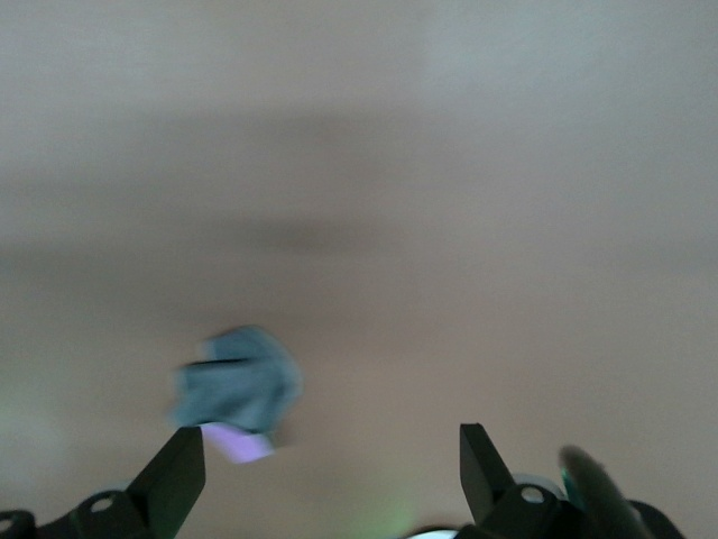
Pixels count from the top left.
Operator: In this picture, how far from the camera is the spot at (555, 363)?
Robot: 20.1 inches or so.
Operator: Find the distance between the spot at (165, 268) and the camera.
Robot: Roughly 21.0 inches from the viewpoint.
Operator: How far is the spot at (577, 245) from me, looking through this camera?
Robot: The spot at (577, 245) sits about 17.8 inches away.
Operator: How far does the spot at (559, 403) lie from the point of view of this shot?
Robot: 21.0 inches, roughly.
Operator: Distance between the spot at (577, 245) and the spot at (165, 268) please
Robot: Somewhere around 18.7 inches.
